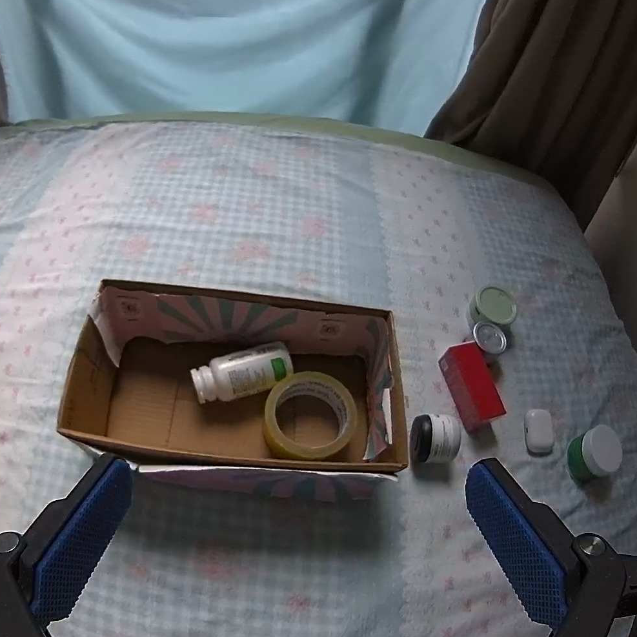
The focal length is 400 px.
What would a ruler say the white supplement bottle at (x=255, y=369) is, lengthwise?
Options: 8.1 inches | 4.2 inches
4.2 inches
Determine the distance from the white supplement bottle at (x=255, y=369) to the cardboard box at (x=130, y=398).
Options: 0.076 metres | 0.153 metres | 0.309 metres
0.153 metres
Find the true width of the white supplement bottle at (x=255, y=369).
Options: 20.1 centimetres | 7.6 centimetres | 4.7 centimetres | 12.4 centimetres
4.7 centimetres
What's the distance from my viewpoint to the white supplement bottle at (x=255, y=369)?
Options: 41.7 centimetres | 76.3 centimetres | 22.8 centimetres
41.7 centimetres
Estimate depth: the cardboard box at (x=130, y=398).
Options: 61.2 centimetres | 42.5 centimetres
42.5 centimetres
